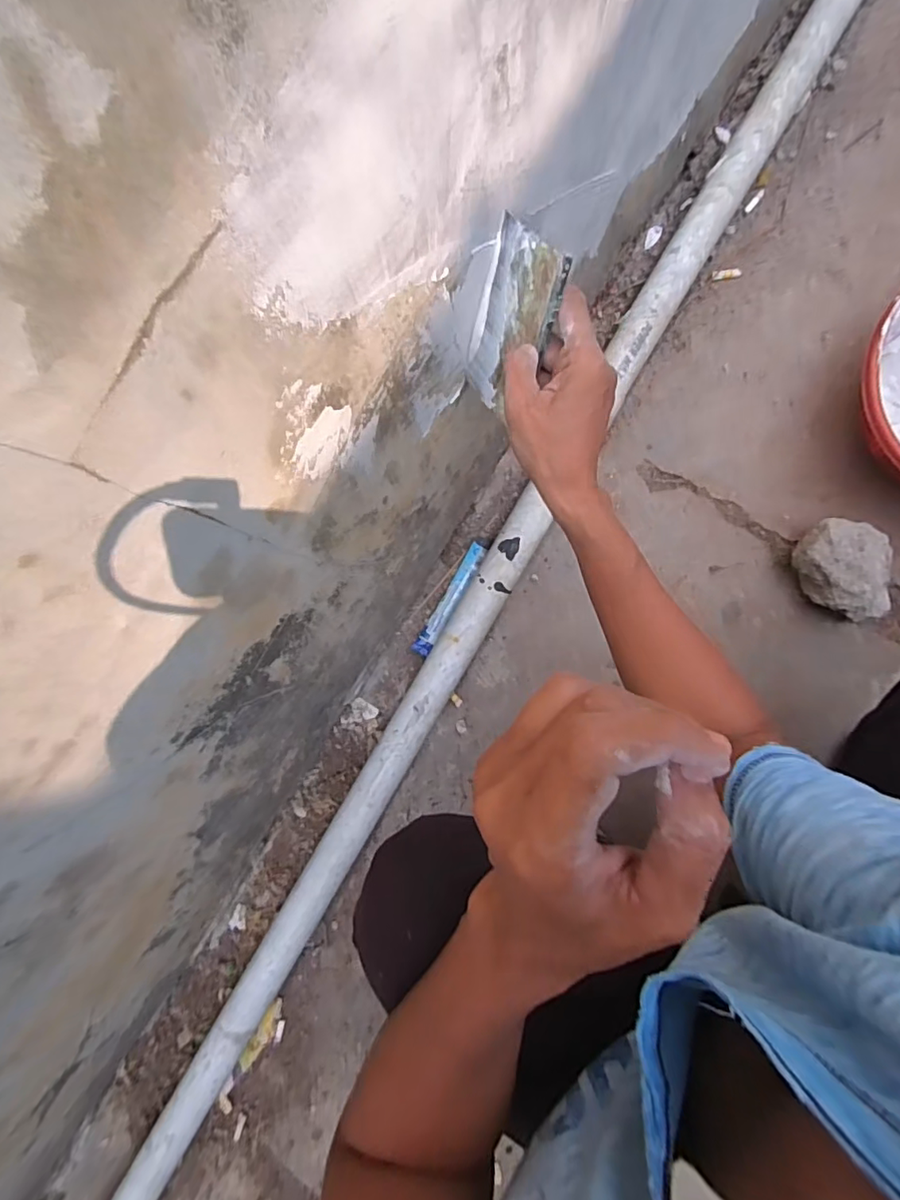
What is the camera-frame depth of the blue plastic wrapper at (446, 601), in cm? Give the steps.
Opposite edges: (482, 544), (417, 654)
Real span across the line of sight ~ 15.9 cm
Apparent span = sqrt((482 - 417)**2 + (654 - 544)**2) = 128 px
Focal length ~ 550 px
Depth = focal length * real span / apparent span = 550 * 15.9 / 128 = 68.3 cm
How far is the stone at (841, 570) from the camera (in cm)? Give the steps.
Opposite edges: (846, 518), (846, 619)
Real span across the line of sight ~ 10.7 cm
Apparent span = 619 - 518 = 101 px
Depth = focal length * real span / apparent span = 550 * 10.7 / 101 = 58.3 cm
